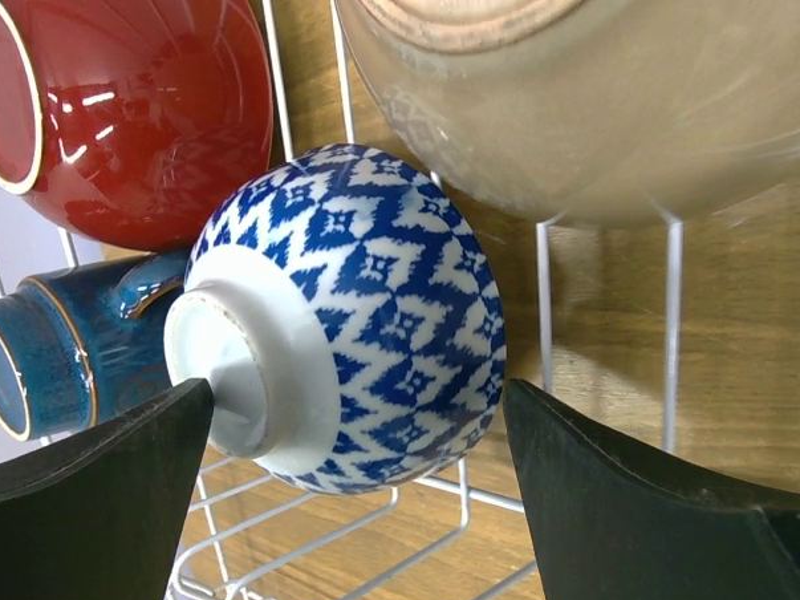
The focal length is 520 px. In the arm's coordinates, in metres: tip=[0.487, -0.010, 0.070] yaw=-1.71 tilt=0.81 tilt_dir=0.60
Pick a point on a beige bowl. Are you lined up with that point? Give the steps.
Beige bowl: at (568, 112)
Where the gripper would land if lowered straight down: (356, 390)
Offset right in the picture ≈ 0.060 m
Offset up in the picture ≈ 0.069 m
Picture right, in the arm's axes = (cos(yaw), sin(yaw)) = (cos(-1.71), sin(-1.71)) = (-0.139, -0.990)
Picture up, in the arm's axes = (-sin(yaw), cos(yaw)) = (0.990, -0.139)
Move = offset right · picture right + offset up · picture up = 0.060 · (-0.139, -0.990) + 0.069 · (0.990, -0.139) = (0.060, -0.069) m
Target = tip + move = (0.487, -0.010) + (0.060, -0.069) = (0.547, -0.079) m
Length of the move = √(0.060² + (-0.069)²) = 0.091 m
Lined up (within 0.02 m)? 0.091 ≥ 0.02, so no
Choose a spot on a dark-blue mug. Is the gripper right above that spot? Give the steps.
Dark-blue mug: at (64, 351)
Where the gripper would land if lowered straight down: (356, 390)
Offset right in the picture ≈ -0.100 m
Offset up in the picture ≈ 0.001 m
Picture right, in the arm's axes = (cos(yaw), sin(yaw)) = (cos(-1.71), sin(-1.71)) = (-0.139, -0.990)
Picture up, in the arm's axes = (-sin(yaw), cos(yaw)) = (0.990, -0.139)
Move = offset right · picture right + offset up · picture up = -0.100 · (-0.139, -0.990) + 0.001 · (0.990, -0.139) = (0.015, 0.099) m
Target = tip + move = (0.487, -0.010) + (0.015, 0.099) = (0.502, 0.089) m
Length of the move = √(0.015² + 0.099²) = 0.100 m
Lined up (within 0.02 m)? 0.100 ≥ 0.02, so no
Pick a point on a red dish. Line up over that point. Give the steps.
Red dish: at (120, 113)
Where the gripper would land if lowered straight down: (356, 390)
Offset right in the picture ≈ -0.076 m
Offset up in the picture ≈ 0.077 m
Picture right, in the arm's axes = (cos(yaw), sin(yaw)) = (cos(-1.71), sin(-1.71)) = (-0.139, -0.990)
Picture up, in the arm's axes = (-sin(yaw), cos(yaw)) = (0.990, -0.139)
Move = offset right · picture right + offset up · picture up = -0.076 · (-0.139, -0.990) + 0.077 · (0.990, -0.139) = (0.087, 0.065) m
Target = tip + move = (0.487, -0.010) + (0.087, 0.065) = (0.574, 0.055) m
Length of the move = √(0.087² + 0.065²) = 0.109 m
Lined up to begin with (within 0.02 m)? 0.109 ≥ 0.02, so no
